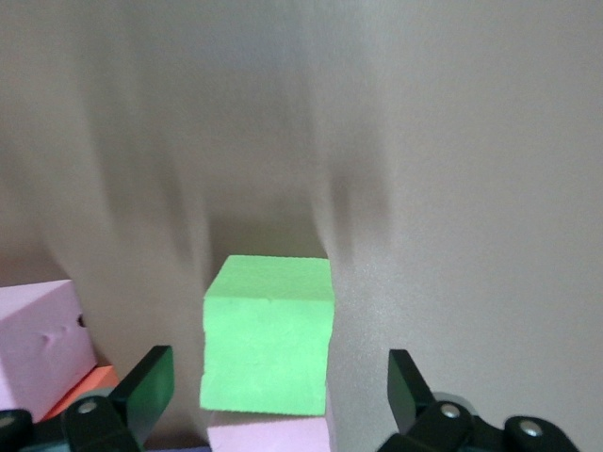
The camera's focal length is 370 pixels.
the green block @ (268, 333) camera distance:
0.154 metres
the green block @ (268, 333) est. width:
0.053 metres
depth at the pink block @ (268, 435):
0.171 metres
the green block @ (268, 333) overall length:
0.080 metres
